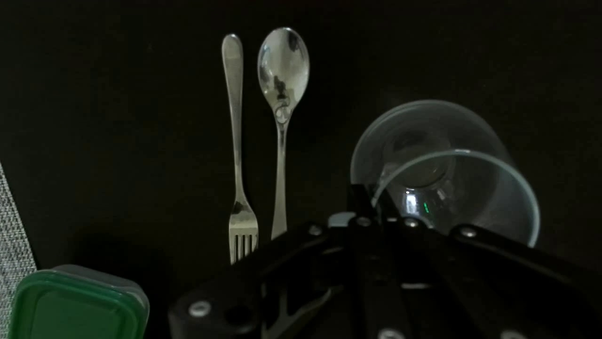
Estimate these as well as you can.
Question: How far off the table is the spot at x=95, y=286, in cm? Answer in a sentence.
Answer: The spot at x=95, y=286 is 3.2 cm above the table.

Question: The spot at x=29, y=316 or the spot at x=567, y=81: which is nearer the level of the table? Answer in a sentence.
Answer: The one that's lower is the spot at x=567, y=81.

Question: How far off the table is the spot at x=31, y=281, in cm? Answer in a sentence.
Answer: The spot at x=31, y=281 is 3.5 cm above the table.

